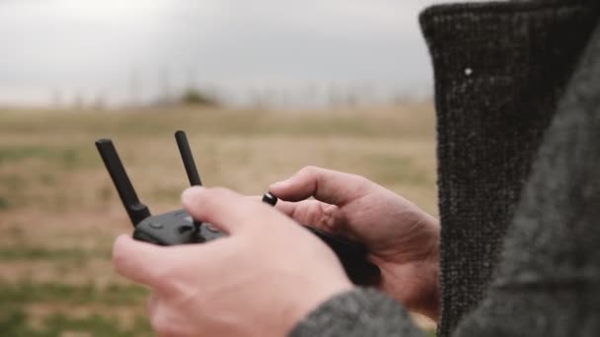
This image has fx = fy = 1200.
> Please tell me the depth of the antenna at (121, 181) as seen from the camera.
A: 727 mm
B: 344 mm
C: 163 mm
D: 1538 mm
A: 727 mm
